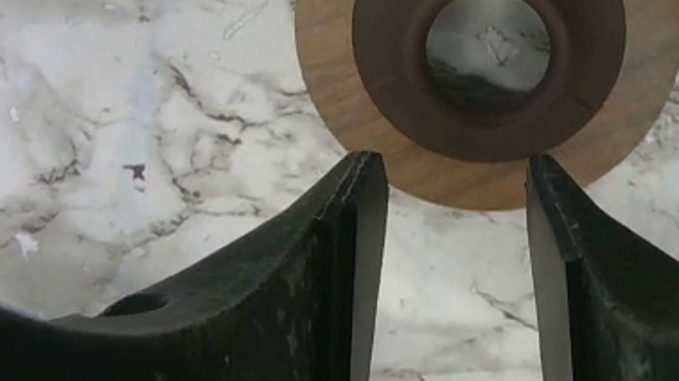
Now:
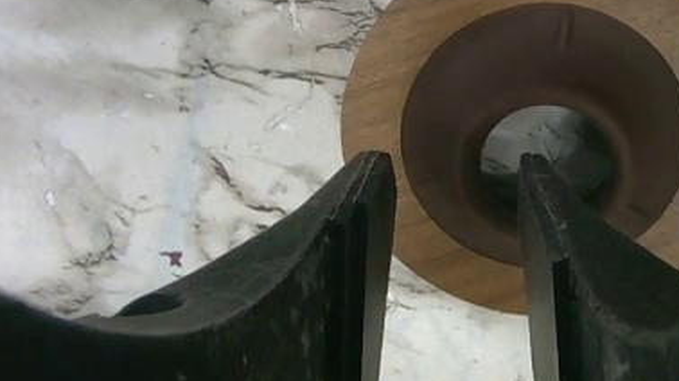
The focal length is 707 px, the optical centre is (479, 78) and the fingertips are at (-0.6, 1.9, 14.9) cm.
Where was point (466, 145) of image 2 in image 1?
[414, 32]
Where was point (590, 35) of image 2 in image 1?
out of view
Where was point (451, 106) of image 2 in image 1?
out of view
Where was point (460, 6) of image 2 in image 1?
out of view
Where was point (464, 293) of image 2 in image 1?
[417, 191]
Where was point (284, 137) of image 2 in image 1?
[242, 45]
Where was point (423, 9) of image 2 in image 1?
out of view
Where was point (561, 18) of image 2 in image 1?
out of view
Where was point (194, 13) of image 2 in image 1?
out of view
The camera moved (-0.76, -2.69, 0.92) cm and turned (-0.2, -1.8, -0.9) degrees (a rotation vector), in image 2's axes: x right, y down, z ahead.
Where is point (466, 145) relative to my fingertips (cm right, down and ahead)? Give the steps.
Match in image 1: (414, 32)
Lens distortion: small
Without the rotation = (414, 32) rotated by (0.2, 1.8, 0.9) degrees = (437, 29)
Shift in y = 29 - 145 = -116 px
Pixels from centre = 29 - 78 = -49 px
Depth = (focal length · move down - pixels from centre · move ahead) / shift = (707 · (-2.69) - (-49) · 0.92) / (-116) = (-1901.83 - (-45.08)) / (-116) = -1856.75 / (-116) = 16.0 cm
Right of the camera = (x - centre x) · depth / focal length = (466 - 479) · 16.0 / 707 = -0.3 cm
Down from the camera = (y - centre y) · depth / focal length = (145 - 78) · 16.0 / 707 = 1.5 cm
From the fingertips = (right, down, depth) - fingertips = (-0.3, 1.5, 16.0) - (-0.6, 1.9, 14.9) = (0.3, -0.4, 1.1) cm
Would the fingertips close on that exact spot? maybe
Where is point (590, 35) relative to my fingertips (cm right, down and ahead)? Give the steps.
Match in image 1: out of view, so can't triangulate
Depth by eye ≈ 16.2 cm
Right of the camera = (x - centre x) · depth / focal length = (590 - 479) · 16.2 / 707 = 2.5 cm
Down from the camera = (y - centre y) · depth / focal length = (35 - 78) · 16.2 / 707 = -1.0 cm
From the fingertips = (right, down, depth) - fingertips = (2.5, -1.0, 16.2) - (-0.6, 1.9, 14.9) = (3.1, -2.9, 1.3) cm
Would the fingertips close on that exact spot? no
